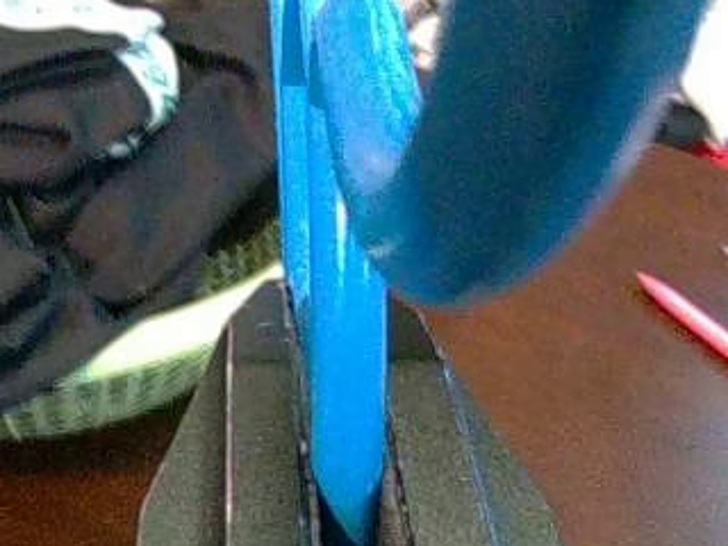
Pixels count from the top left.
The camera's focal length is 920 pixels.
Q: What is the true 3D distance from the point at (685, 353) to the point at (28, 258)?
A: 27.1 centimetres
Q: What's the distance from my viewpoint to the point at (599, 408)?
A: 36.8 centimetres
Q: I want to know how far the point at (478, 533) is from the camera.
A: 7.1 centimetres
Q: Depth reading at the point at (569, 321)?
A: 40.4 centimetres
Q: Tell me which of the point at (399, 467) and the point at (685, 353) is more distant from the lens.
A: The point at (685, 353)
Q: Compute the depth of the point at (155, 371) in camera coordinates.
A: 25.7 centimetres
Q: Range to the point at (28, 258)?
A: 25.0 centimetres
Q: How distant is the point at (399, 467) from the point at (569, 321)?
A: 34.0 centimetres
